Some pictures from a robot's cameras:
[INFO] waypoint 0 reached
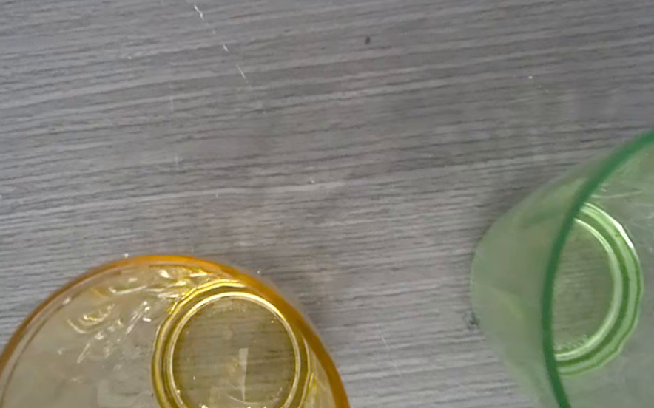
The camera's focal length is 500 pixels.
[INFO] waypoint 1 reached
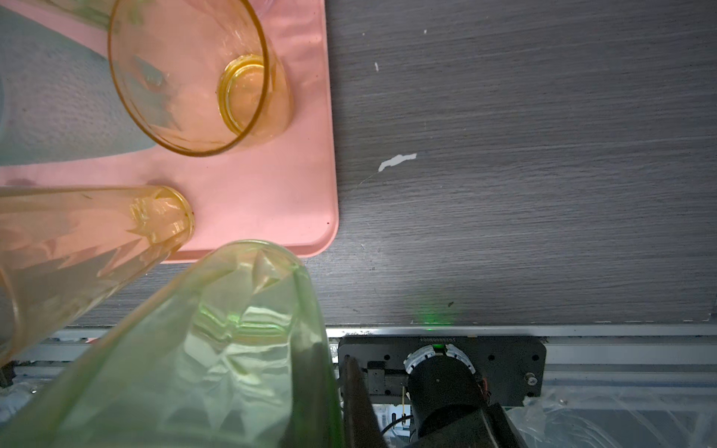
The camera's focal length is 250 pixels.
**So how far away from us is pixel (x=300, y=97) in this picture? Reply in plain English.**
Estimated at 20.9 centimetres.

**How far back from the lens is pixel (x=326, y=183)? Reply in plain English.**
About 22.3 centimetres from the camera.

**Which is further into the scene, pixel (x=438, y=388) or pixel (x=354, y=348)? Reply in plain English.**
I think pixel (x=354, y=348).

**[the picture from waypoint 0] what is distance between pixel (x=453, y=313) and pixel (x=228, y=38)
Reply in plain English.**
roughly 13.7 centimetres

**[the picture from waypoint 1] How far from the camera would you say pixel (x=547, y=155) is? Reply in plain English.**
Looks like 20.5 centimetres.

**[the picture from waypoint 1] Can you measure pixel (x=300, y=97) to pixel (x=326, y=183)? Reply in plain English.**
Best guess: 6.9 centimetres.

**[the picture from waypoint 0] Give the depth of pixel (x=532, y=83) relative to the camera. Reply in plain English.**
About 20.2 centimetres.

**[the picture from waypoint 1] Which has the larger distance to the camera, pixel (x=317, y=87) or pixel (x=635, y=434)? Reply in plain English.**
Farther: pixel (x=635, y=434)

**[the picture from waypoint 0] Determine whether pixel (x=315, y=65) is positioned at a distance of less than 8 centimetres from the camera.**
No.

